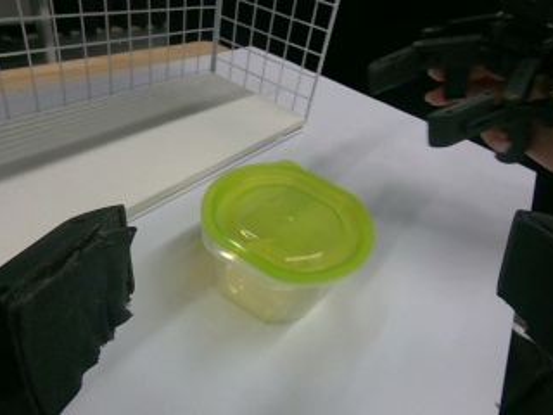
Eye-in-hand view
Operator: Is pixel 178,170 more distant from the camera than 20 centimetres?
Robot: Yes.
Operator: Guess how far the tub at 286,237 is from the lens. [centimeters] Roughly is fine. Say it as you would aloud.
Robot: Twenty-three centimetres.
Operator: What's the z-distance of pixel 391,331 from the camera? [centimeters] Roughly is fine. Say it as you would aloud.
Robot: Twenty-five centimetres.
Operator: How far would I have to move to get from pixel 83,142 to the tub at 286,237 in a straight line? [centimeters] Roughly is fine. Say it as you would aloud.
Robot: Twenty-one centimetres.
Operator: Depth of pixel 83,142 from the viewer? [centimeters] Roughly is fine. Say it as you would aloud.
Robot: Thirty-two centimetres.
Operator: Where along the depth axis is pixel 294,199, counting from the camera? [centimeters] Roughly is fine. Say it as you would aloud.
Robot: Twenty-five centimetres.
Operator: How far is pixel 405,208 from me, looking through this camera? [centimeters] Roughly is fine. Say it as you would aloud.
Robot: Thirty-eight centimetres.
